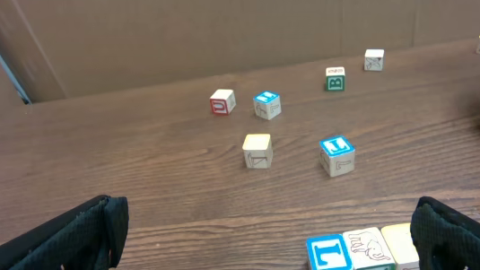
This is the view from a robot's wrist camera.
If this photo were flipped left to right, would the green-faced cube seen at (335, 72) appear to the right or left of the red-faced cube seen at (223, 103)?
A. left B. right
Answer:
A
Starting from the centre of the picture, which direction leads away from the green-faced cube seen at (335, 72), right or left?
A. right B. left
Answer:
B
